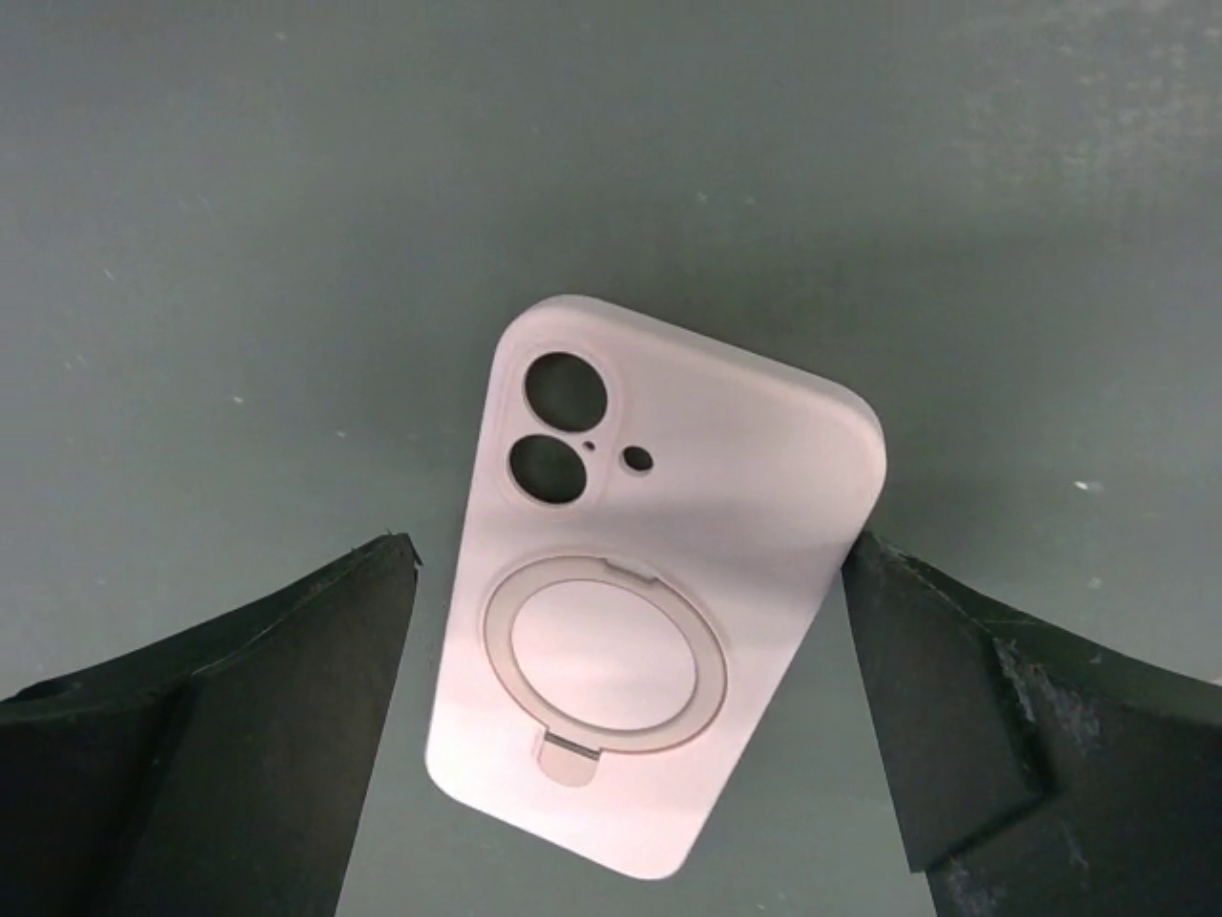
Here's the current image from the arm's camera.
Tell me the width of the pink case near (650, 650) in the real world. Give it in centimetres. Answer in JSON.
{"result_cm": 7.4}
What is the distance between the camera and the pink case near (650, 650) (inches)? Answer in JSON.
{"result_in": 6.3}
